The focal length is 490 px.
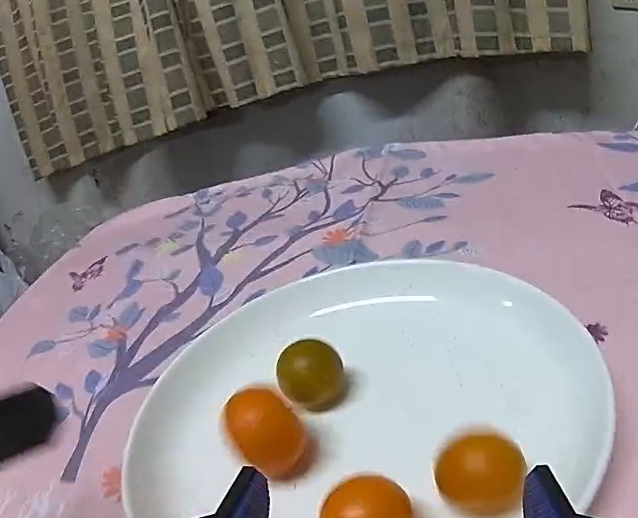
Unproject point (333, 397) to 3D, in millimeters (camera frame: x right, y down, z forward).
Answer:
(8, 80, 274)

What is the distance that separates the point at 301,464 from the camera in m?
0.24

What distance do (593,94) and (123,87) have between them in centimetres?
102.7

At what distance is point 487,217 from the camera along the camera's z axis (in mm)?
430

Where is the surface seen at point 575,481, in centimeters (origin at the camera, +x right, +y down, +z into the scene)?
(10.1, 8.6, 15.8)

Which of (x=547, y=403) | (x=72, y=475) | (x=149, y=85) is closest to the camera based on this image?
(x=547, y=403)

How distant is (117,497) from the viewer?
0.821 feet

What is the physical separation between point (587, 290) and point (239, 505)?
286mm

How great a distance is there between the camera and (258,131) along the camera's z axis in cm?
113.6

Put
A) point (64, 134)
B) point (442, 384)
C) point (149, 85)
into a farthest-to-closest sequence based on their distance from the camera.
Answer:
point (64, 134) > point (149, 85) > point (442, 384)

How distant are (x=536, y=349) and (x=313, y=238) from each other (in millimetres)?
266

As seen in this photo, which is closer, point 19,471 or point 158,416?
point 158,416

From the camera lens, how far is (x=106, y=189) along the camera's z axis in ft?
4.29

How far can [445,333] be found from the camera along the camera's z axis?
29.2cm

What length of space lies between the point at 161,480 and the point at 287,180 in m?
0.47

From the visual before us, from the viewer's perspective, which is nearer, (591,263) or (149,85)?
(591,263)

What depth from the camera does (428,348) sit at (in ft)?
0.94

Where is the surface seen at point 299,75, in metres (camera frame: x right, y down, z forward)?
(-0.049, -0.379, 0.951)

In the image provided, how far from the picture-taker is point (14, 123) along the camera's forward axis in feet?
4.21

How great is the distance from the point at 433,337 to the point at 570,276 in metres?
0.12

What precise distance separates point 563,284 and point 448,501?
199mm

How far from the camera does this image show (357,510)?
6.51 inches

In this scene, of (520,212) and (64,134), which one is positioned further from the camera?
(64,134)
